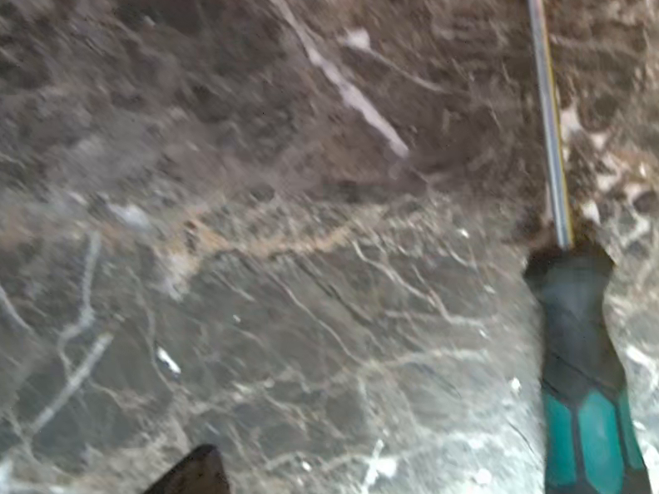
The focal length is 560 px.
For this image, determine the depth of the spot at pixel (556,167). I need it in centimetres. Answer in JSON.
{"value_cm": 17.6}
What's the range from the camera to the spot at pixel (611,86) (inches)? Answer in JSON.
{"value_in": 6.6}
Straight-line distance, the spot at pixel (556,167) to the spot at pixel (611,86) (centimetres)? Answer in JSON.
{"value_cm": 3.3}
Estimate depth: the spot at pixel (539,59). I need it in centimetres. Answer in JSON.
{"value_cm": 17.5}
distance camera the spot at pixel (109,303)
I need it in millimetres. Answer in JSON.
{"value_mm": 236}
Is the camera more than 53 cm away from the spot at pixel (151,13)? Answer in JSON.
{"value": false}
